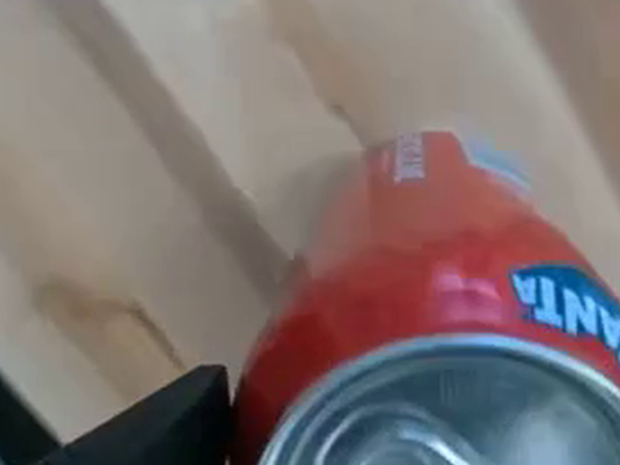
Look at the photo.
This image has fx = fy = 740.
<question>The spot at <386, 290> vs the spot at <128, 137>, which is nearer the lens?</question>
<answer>the spot at <386, 290></answer>
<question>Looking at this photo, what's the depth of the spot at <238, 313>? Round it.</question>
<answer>22cm</answer>
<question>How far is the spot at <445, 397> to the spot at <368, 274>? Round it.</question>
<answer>2cm</answer>
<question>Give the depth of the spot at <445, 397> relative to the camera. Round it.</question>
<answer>8cm</answer>
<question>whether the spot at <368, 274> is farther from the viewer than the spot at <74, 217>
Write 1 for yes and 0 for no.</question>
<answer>0</answer>
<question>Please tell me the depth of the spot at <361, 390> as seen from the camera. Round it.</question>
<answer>8cm</answer>
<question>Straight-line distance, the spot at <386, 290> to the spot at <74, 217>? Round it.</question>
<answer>15cm</answer>
